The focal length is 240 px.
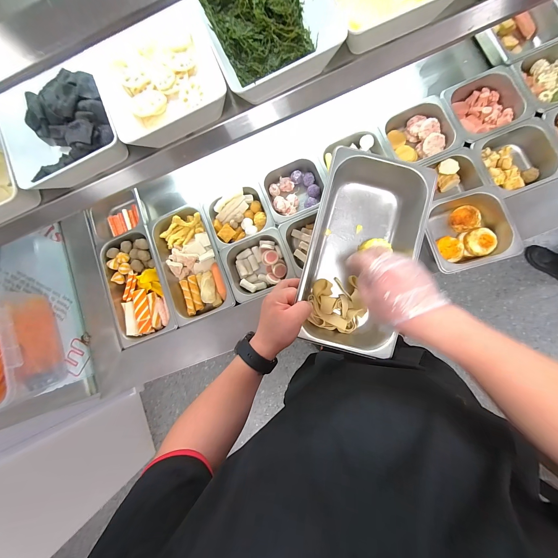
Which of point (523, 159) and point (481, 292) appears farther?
point (481, 292)

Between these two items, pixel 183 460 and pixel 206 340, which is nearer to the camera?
pixel 183 460

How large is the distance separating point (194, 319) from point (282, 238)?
0.33 metres

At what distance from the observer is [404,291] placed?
29.3 centimetres

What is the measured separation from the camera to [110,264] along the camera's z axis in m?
0.72

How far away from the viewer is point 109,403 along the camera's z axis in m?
1.19

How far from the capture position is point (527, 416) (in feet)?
0.78

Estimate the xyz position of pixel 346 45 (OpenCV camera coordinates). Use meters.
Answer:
(0.123, -0.422, 0.440)

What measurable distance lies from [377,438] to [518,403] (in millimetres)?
140

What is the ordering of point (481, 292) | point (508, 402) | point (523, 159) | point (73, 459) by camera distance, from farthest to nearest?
point (481, 292)
point (73, 459)
point (523, 159)
point (508, 402)

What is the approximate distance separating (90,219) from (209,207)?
384mm

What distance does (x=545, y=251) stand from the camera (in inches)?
49.09

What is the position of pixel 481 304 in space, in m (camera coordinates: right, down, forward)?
(1.042, 0.134, 1.252)

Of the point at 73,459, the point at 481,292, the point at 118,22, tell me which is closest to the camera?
the point at 118,22

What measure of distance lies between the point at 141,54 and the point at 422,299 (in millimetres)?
664

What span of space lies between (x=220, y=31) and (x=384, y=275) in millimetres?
530

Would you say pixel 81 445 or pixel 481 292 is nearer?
pixel 81 445

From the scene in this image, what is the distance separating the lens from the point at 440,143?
25.55 inches

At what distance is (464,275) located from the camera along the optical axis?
1322 millimetres

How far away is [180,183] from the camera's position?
86.1cm

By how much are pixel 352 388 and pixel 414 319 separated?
13.4 centimetres

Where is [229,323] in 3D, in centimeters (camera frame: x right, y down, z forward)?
(-13.2, 11.9, 65.2)

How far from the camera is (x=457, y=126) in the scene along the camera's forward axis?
0.63 metres
